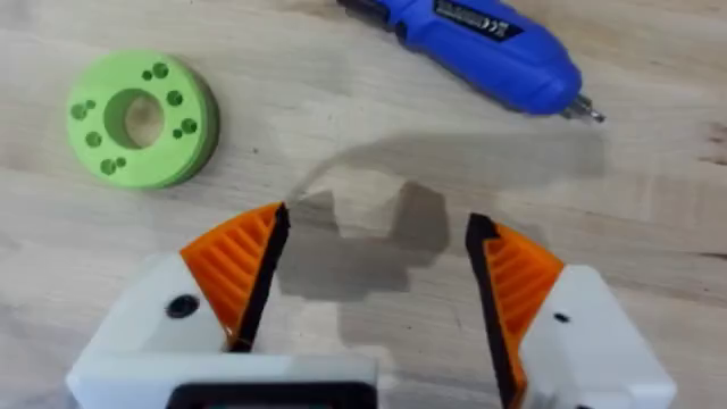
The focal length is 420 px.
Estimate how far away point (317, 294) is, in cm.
27.8
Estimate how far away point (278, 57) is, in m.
0.271
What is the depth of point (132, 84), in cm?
25.4
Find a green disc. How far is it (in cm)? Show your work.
Location: (132, 75)
Endpoints: (67, 119), (216, 119)
Span in the image = 216 - 67 = 149 px
True span ~ 8.9 cm
Distance = focal length * true span / span in the image = 420 * 8.9 / 149 = 25.1 cm
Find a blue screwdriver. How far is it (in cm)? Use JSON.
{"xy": [483, 40], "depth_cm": 22.7}
